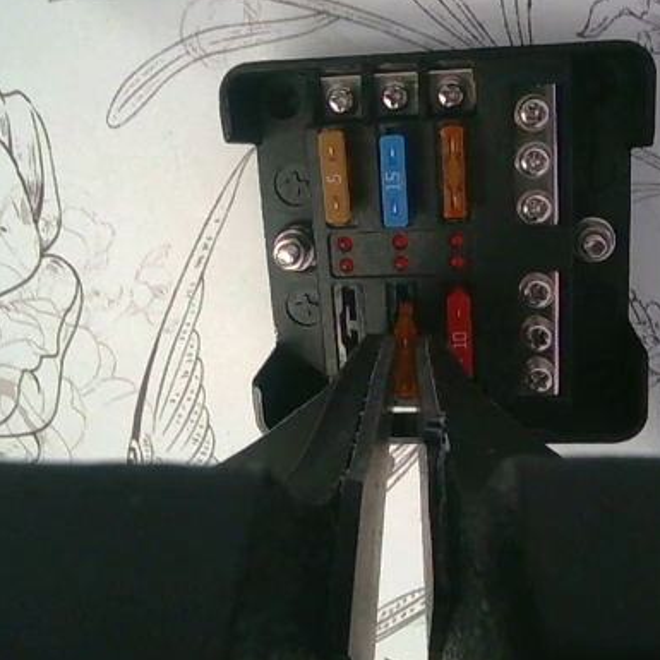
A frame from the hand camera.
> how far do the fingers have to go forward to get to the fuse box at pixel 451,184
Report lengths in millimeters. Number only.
22
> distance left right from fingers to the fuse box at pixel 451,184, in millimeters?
right: 14
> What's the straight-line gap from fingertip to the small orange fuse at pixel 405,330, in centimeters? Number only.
0.6
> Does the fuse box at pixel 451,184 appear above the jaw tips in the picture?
yes
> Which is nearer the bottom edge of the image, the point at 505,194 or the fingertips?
the fingertips
